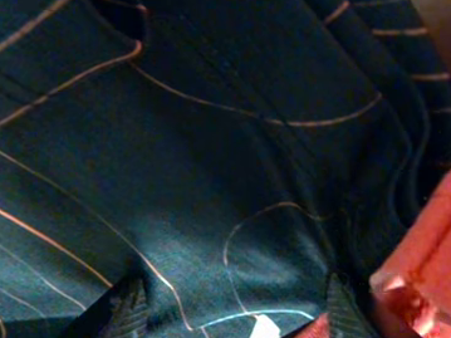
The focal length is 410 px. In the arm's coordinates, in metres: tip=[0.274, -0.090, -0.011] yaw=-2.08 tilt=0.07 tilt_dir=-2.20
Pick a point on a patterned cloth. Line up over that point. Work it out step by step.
Patterned cloth: pixel (147, 104)
Going straight down, the gripper lands at: (232, 288)
Error right in the image ≈ -0.016 m
Error up in the image ≈ 0.046 m
Image right, in the arm's axes = (cos(yaw), sin(yaw)) = (cos(-2.08), sin(-2.08)) = (-0.487, -0.873)
Image up, in the arm's axes = (-sin(yaw), cos(yaw)) = (0.873, -0.487)
Move = error right · image right + error up · image up = -0.016 · (-0.487, -0.873) + 0.046 · (0.873, -0.487) = (0.048, -0.008) m
New position = tip + move = (0.274, -0.090) + (0.048, -0.008) = (0.322, -0.098) m
Distance to move = √(0.048² + (-0.008)²) = 0.049 m
Lined up already (within 0.02 m)? 0.049 ≥ 0.02, so no
